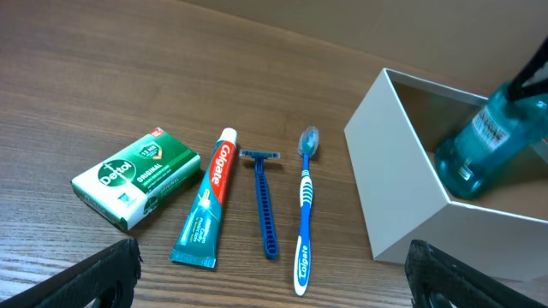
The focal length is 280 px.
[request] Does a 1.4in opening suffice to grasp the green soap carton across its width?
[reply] no
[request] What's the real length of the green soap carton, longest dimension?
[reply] Tip to tip, the green soap carton measures about 3.4in.
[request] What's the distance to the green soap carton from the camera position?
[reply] From the lens, the green soap carton is about 8.4in away.
